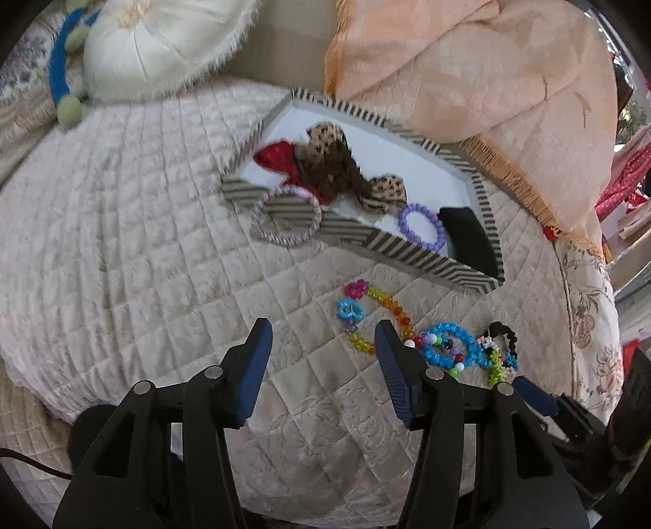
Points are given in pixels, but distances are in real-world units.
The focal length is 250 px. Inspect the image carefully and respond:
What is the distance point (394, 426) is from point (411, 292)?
0.424ft

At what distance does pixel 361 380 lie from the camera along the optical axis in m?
0.18

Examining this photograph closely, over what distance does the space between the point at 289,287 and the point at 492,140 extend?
452 mm

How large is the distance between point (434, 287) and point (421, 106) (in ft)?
1.07

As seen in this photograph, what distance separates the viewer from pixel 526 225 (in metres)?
0.41

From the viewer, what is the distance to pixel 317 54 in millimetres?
347

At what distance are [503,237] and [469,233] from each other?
162mm

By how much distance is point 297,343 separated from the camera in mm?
186

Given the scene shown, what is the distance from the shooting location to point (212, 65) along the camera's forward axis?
0.27m

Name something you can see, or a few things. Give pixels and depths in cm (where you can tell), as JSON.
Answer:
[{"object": "red bow", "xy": [276, 156], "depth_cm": 25.6}, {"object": "pale pink bracelet", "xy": [284, 219]}]

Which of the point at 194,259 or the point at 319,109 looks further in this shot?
the point at 319,109

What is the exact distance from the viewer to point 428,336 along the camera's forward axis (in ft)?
0.67

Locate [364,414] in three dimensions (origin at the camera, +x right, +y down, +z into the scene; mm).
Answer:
(33, 116, 171)

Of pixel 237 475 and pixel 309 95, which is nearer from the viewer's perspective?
pixel 237 475

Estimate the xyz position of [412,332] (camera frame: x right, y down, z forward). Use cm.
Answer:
(8.2, 5.9, 21.3)

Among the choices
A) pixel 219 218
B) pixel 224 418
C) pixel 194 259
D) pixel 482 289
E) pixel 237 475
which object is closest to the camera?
pixel 224 418

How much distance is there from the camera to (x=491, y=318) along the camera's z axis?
257mm

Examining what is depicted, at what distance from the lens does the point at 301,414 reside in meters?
0.16
